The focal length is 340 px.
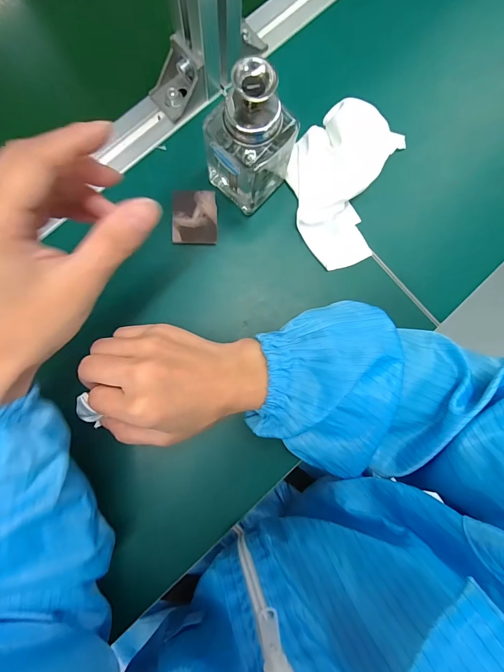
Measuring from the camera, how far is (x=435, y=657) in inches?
5.21

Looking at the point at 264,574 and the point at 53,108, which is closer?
the point at 264,574

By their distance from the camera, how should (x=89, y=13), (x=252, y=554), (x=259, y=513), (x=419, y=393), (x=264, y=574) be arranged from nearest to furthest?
(x=264, y=574)
(x=252, y=554)
(x=419, y=393)
(x=259, y=513)
(x=89, y=13)

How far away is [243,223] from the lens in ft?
1.026

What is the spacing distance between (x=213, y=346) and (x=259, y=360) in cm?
3.5

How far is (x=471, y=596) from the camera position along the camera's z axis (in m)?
0.136

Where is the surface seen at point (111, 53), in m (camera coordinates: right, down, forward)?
(-0.261, -0.525, 0.635)

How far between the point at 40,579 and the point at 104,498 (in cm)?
7.0

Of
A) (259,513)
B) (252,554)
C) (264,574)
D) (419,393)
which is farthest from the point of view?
(259,513)

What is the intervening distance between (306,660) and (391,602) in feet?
0.173

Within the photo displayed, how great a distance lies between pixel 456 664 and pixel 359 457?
0.145m

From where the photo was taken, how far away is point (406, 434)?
27.5 centimetres

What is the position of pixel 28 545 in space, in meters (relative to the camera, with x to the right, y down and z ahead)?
(-0.131, 0.124, 0.202)

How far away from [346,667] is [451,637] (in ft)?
0.208

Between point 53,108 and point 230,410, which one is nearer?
point 230,410

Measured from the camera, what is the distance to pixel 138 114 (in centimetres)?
31.3

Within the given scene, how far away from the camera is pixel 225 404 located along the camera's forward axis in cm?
23.9

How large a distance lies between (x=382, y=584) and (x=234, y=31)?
39.7cm

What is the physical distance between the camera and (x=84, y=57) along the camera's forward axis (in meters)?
0.615

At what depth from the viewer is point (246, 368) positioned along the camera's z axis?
246 millimetres

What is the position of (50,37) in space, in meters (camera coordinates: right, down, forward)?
(-0.335, -0.496, 0.568)

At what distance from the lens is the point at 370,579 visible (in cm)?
19.4

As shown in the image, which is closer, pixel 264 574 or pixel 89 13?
pixel 264 574
